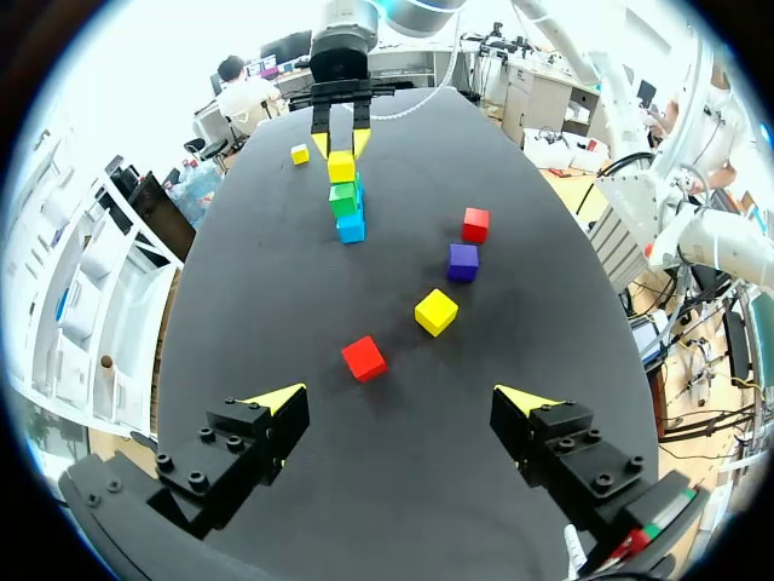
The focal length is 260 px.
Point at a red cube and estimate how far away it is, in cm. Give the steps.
Location: (367, 363)
Endpoints: (349, 368), (379, 351)
Size in pixels = sqrt((379 - 349)^2 + (368 - 351)^2) = 34 px
Real size: about 3.1 cm
Distance = focal length * real size / size in pixels = 260 * 3.1 / 34 = 23.7 cm
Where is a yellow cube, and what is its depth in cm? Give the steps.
Location: (433, 314)
Endpoints: (423, 298), (448, 323)
Size in pixels = sqrt((448 - 423)^2 + (323 - 298)^2) = 35 px
Real size: about 3.4 cm
Distance = focal length * real size / size in pixels = 260 * 3.4 / 35 = 25.3 cm
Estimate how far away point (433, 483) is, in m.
0.19
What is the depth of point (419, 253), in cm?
31.0
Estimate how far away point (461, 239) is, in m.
0.32
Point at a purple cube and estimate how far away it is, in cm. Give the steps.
Location: (463, 254)
Endpoints: (462, 281), (465, 245)
Size in pixels = sqrt((465 - 462)^2 + (281 - 245)^2) = 36 px
Real size: about 4.0 cm
Distance = focal length * real size / size in pixels = 260 * 4.0 / 36 = 28.9 cm
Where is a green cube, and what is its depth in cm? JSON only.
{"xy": [342, 199], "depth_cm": 28.5}
